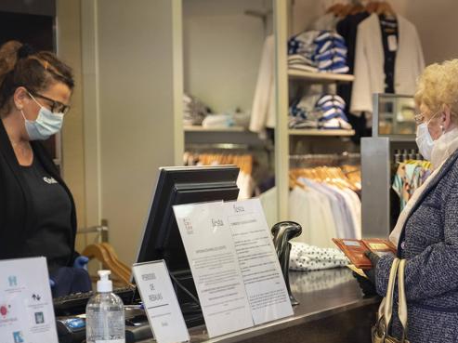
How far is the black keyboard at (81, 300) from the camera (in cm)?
238.3
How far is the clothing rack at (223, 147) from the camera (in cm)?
498.0
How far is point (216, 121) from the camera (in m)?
4.98
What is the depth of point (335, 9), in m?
6.29
